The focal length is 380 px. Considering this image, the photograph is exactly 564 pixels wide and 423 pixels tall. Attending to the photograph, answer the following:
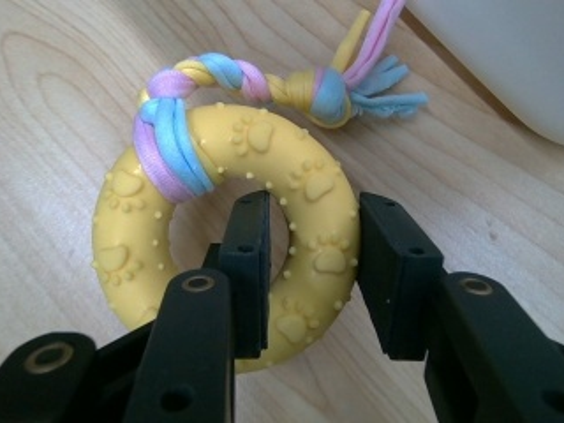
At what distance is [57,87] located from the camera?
141 mm

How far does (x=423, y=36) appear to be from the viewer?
5.69 inches

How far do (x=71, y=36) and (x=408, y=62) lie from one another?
0.13 m

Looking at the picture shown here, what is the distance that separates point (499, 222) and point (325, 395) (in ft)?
0.28

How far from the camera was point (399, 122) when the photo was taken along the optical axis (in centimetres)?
14.0

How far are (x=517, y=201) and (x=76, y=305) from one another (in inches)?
6.25

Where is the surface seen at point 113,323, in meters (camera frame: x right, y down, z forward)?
(-0.057, 0.038, 0.130)

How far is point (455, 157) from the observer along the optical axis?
13.8 cm

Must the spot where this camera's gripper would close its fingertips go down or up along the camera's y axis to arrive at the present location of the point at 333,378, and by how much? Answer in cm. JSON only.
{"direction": "down", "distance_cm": 4.9}

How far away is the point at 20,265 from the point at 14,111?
5.6cm

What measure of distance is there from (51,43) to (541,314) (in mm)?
203

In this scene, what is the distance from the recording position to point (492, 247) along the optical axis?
0.439 feet

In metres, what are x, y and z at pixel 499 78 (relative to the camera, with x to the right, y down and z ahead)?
(0.071, -0.043, 0.123)

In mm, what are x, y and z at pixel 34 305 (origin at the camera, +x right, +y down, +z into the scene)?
(-85, 32, 131)

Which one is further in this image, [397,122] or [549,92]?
[397,122]

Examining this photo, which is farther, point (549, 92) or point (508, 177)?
point (508, 177)

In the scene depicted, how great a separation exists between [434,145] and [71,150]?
5.18 inches

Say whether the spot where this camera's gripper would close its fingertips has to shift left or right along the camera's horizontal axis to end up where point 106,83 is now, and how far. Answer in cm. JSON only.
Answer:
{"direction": "left", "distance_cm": 7.4}

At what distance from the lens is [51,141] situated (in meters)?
0.14

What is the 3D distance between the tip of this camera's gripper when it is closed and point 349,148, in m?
0.04

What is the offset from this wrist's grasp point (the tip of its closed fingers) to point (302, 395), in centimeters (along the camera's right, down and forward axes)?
(-0.2, 5.5, 1.5)

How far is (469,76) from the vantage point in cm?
14.2

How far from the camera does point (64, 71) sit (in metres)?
0.14

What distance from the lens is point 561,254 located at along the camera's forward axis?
134 mm

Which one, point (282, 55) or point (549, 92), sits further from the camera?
point (282, 55)
